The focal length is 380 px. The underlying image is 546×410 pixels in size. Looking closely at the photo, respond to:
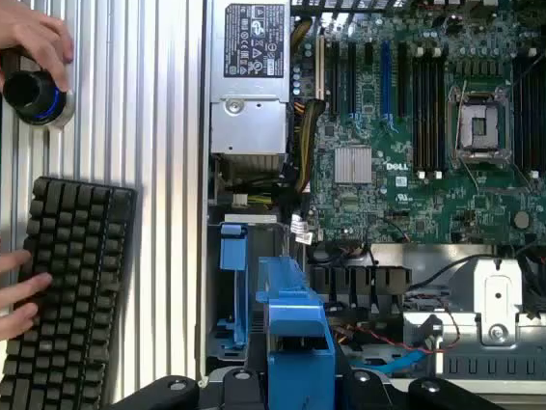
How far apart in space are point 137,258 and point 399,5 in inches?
17.52

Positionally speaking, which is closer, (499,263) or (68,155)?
(499,263)

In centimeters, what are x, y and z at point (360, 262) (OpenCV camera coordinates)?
(10.6, 7.0, 46.4)

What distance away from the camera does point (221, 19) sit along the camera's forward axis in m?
0.31

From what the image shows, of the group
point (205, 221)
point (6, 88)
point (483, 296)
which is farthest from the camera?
point (6, 88)

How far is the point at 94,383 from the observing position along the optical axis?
43.6cm

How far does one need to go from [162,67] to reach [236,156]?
9.10 inches

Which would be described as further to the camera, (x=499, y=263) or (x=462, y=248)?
(x=462, y=248)

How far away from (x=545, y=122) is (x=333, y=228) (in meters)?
0.29

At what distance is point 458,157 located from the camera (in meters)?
0.46

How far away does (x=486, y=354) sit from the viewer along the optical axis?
37.7 centimetres

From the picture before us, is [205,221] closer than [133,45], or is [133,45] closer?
[205,221]

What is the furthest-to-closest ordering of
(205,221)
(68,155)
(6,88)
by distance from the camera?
(68,155) > (6,88) > (205,221)

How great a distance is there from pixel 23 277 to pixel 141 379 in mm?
189

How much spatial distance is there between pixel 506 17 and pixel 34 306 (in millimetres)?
650

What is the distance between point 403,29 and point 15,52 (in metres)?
0.49

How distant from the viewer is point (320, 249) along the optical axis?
0.46 m

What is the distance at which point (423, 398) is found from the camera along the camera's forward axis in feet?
0.31

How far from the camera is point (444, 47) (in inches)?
17.96

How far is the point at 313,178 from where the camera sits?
17.93 inches

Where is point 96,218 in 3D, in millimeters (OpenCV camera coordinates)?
(-206, 16, 438)

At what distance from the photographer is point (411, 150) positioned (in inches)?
18.05

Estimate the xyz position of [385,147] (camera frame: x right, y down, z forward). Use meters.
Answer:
(0.135, -0.070, 0.458)
